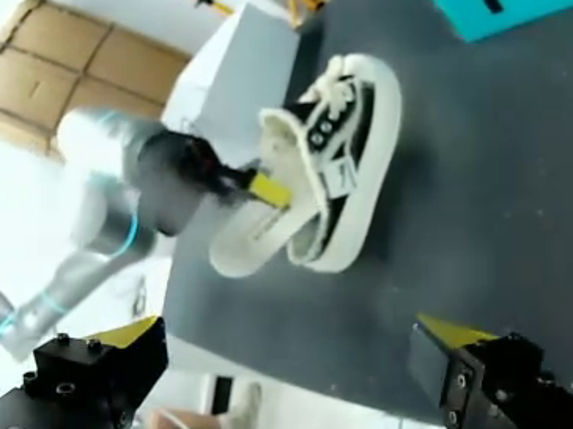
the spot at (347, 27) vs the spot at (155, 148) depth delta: 139 mm.
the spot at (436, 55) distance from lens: 322 mm.
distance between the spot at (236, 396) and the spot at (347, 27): 1747 mm.
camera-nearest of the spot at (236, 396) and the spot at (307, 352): The spot at (307, 352).
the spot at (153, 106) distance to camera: 1536 mm.
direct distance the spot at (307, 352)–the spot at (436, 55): 366 mm.
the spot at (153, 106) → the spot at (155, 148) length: 1371 mm.
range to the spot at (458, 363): 74 mm.
